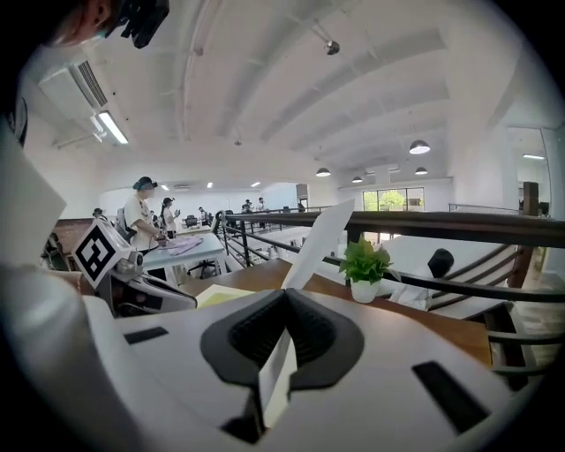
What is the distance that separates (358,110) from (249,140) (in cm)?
327.1

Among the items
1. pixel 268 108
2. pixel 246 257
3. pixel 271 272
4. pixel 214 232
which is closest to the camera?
pixel 271 272

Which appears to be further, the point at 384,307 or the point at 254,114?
the point at 254,114

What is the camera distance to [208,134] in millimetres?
3057

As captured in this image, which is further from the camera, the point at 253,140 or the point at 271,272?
the point at 253,140

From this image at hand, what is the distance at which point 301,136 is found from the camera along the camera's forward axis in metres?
3.790

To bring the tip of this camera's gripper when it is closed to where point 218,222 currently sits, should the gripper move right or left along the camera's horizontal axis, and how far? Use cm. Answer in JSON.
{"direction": "left", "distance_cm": 114.0}

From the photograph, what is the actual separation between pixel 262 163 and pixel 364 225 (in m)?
4.317

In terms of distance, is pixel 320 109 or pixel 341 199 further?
pixel 341 199

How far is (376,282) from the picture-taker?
1.051ft

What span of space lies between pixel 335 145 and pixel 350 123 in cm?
117.8

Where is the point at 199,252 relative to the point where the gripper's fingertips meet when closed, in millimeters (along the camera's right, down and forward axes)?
(-706, 190, 887)

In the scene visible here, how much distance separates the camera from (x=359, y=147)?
4.256 m

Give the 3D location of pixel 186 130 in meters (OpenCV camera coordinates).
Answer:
(-2.553, -2.436, 2.563)

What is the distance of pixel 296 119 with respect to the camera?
3053 mm

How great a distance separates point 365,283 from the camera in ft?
1.088

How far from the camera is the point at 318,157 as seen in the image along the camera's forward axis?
5143mm

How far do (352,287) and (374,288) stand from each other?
0.238ft

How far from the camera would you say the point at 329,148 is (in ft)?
14.622

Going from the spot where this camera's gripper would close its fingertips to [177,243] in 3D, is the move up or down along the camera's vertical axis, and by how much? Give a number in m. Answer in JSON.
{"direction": "down", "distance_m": 0.173}

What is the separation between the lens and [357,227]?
1.493 feet

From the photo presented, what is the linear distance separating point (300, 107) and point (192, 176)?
11.034ft

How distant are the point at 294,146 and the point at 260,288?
16.000 feet

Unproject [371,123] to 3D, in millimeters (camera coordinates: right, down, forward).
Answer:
(2457, -2883, 2869)

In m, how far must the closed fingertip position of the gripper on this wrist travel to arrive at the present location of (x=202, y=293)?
0.428

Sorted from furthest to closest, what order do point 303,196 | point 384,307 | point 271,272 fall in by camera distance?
point 303,196
point 271,272
point 384,307

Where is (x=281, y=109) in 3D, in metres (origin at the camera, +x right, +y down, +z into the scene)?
(-0.097, -2.790, 2.672)
